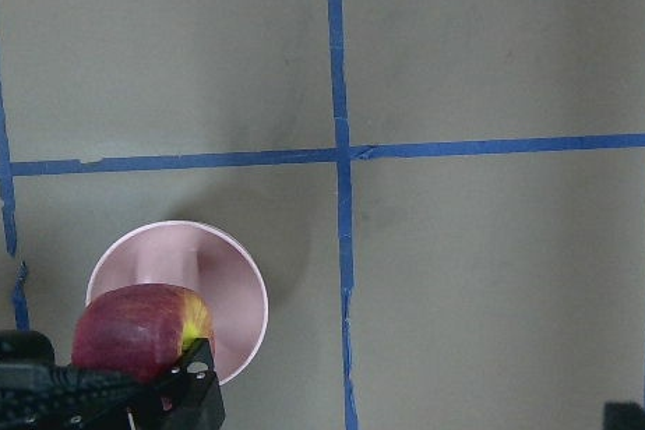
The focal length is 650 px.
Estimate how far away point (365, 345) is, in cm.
48.9
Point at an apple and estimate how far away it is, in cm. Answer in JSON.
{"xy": [134, 331], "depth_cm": 33.3}
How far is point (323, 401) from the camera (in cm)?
49.5
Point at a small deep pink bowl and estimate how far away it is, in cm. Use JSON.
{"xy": [187, 254], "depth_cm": 45.7}
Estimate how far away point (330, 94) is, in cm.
46.1
